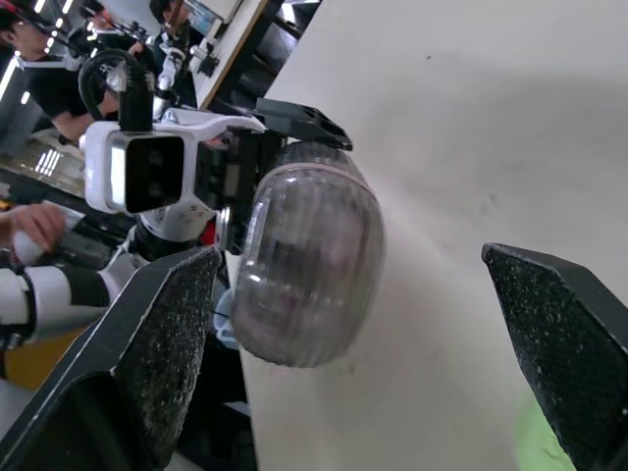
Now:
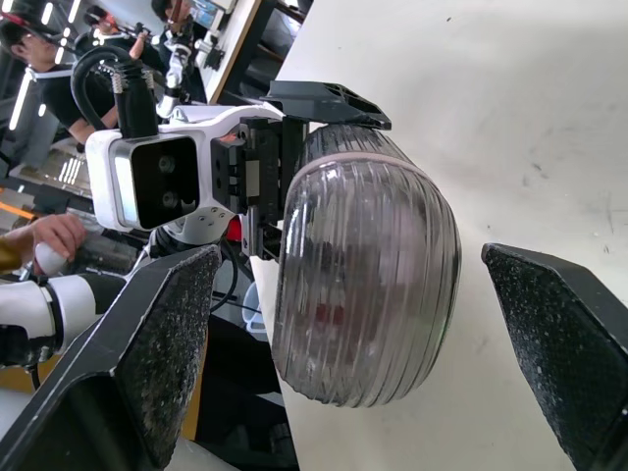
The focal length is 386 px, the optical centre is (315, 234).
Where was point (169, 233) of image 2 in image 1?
[148, 228]
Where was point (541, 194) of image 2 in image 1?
[488, 218]
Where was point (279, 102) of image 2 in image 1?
[262, 117]
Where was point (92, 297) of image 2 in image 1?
[68, 289]
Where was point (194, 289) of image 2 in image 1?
on the gripper
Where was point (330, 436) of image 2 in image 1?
[288, 429]
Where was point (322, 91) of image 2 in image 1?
[299, 112]
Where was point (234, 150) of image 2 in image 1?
[218, 153]
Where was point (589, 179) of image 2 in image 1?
[526, 208]
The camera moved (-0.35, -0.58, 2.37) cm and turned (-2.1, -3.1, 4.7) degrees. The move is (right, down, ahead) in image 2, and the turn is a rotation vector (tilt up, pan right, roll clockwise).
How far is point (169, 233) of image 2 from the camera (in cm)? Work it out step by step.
Same point in image 1: (148, 228)
Lens distortion: small
With the camera's turn undone = (148, 228) rotated by (2.1, 3.1, -4.7) degrees = (172, 227)
Disparity in y = 227 - 233 = -6 px, too small to triangulate
Depth by eye ≈ 35.4 cm
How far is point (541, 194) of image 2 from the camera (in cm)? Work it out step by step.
Same point in image 1: (488, 218)
Lens distortion: small
With the camera's turn undone = (488, 218) rotated by (2.1, 3.1, -4.7) degrees = (512, 188)
Disparity in x = 512 - 541 = -29 px
Pixels from centre = 512 - 315 = 197 px
Depth = (focal length * move right - pixels from centre * move ahead) / disparity = (386 * (-0.35) - 197 * 2.37) / (-29) = (-135.1 - 466.89) / (-29) = -601.99 / (-29) = 20.8 cm
